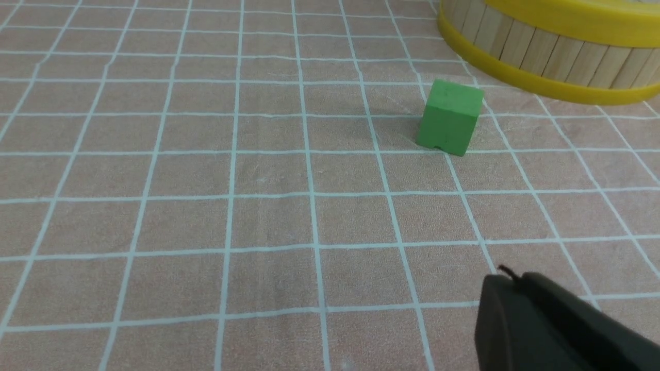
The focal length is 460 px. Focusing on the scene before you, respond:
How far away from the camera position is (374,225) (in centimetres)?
26.9

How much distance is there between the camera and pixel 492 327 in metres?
0.105

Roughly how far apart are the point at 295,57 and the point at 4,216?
238 mm

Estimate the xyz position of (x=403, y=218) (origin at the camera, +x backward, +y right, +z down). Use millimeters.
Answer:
(-275, 42, 16)

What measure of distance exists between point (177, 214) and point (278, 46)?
200 millimetres

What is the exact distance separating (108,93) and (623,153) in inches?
14.65

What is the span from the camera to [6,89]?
1.068 ft

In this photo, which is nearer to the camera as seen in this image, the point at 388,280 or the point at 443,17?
the point at 388,280

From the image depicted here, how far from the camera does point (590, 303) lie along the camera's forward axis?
0.799 ft

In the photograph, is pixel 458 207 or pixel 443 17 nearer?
pixel 458 207

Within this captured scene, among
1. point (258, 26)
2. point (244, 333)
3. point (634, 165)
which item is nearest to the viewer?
point (244, 333)

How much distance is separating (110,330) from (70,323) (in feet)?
0.060

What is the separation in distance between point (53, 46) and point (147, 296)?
0.256 meters

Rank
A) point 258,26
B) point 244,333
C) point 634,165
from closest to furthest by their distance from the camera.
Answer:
point 244,333, point 634,165, point 258,26

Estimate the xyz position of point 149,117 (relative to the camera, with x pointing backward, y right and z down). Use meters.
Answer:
(-0.319, -0.125, -0.051)

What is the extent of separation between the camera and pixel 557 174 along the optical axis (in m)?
0.314

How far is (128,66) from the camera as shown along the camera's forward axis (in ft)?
1.180

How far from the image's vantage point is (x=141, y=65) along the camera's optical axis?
361 mm

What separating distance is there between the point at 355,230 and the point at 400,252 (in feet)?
0.094

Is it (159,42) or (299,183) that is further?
(159,42)

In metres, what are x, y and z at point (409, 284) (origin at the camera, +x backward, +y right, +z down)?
(-0.242, 0.040, 0.048)

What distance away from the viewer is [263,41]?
404 mm

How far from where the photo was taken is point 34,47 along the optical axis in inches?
14.40
